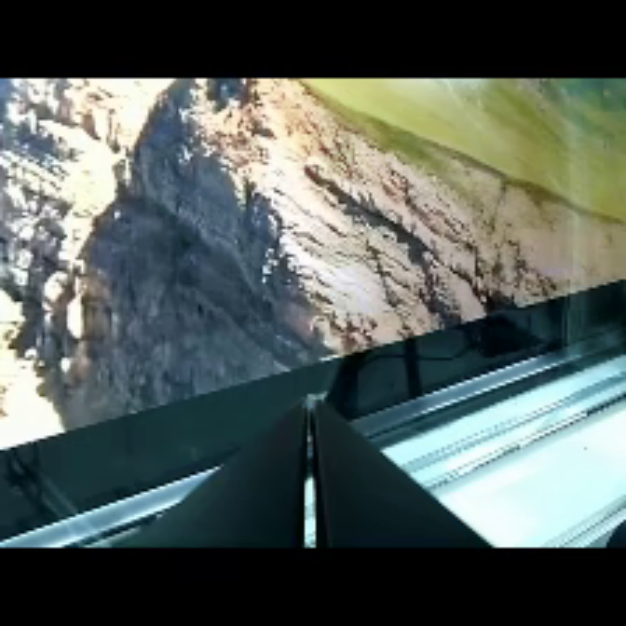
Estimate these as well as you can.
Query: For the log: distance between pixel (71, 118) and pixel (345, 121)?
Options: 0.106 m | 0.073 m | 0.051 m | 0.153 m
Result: 0.153 m
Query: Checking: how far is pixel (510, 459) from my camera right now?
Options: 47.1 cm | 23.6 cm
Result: 47.1 cm
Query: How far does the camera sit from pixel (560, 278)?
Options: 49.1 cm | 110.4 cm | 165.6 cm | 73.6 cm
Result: 49.1 cm
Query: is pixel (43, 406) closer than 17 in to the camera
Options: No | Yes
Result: Yes
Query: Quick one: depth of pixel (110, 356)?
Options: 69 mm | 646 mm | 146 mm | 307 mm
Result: 307 mm
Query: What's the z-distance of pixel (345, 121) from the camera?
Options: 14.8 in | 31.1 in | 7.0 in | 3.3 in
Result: 14.8 in
